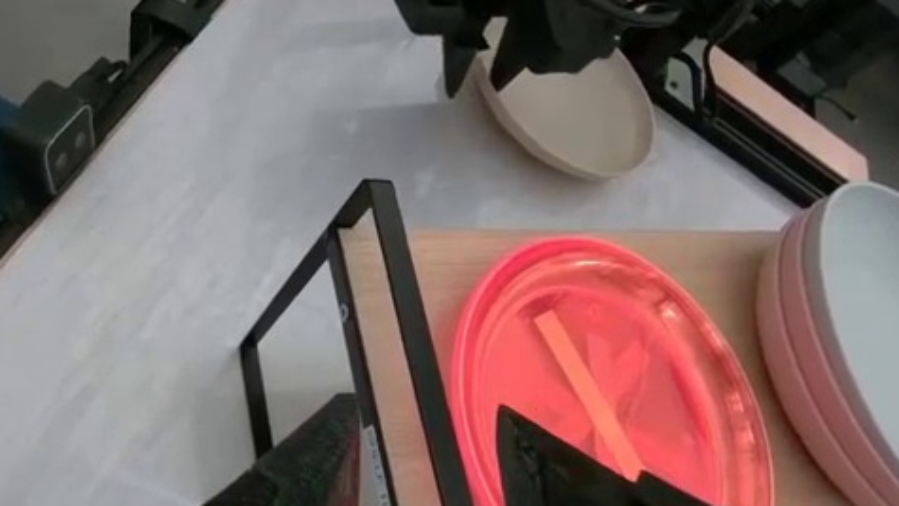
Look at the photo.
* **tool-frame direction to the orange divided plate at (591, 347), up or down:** down
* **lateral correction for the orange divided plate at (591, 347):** right
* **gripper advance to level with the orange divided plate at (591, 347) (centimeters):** 14.6
